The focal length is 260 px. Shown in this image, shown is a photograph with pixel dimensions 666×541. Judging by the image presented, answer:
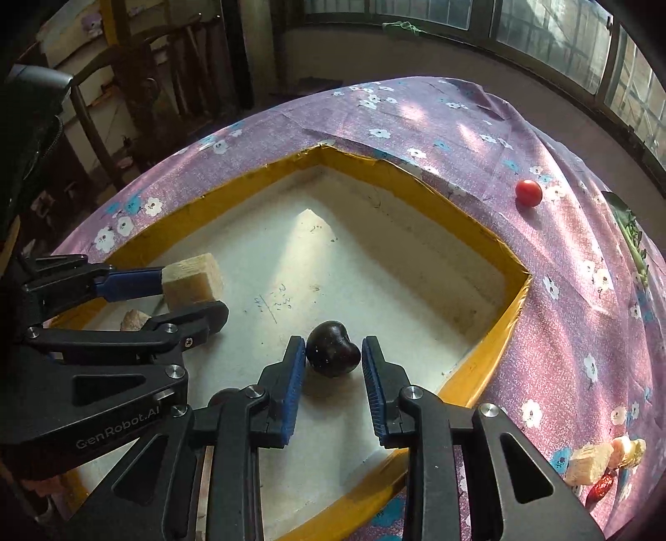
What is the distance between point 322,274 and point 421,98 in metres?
0.389

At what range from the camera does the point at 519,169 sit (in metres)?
0.243

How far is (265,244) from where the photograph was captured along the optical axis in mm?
175

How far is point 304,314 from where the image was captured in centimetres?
14.8

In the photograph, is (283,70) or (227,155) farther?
(283,70)

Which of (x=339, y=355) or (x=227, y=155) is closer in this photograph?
(x=339, y=355)

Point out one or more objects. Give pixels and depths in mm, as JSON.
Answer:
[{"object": "pale block", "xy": [192, 283], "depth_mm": 125}, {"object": "small red fruit", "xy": [529, 192], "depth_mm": 191}, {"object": "dark fruit", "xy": [333, 354], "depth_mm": 111}]

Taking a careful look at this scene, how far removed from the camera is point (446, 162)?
232 millimetres

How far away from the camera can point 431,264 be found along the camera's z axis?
0.158 m

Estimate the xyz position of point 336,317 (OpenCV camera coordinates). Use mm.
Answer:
(3, 23, 147)

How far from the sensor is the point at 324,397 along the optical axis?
12.3 cm

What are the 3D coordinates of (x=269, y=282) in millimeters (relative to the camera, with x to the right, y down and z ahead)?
(-39, 3, 159)

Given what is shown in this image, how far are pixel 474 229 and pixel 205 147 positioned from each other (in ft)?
0.911

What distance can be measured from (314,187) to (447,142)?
0.624 ft

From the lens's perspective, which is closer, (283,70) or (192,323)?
(192,323)

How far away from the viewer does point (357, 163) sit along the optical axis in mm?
177

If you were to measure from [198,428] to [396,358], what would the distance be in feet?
0.348

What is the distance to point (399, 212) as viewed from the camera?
169mm
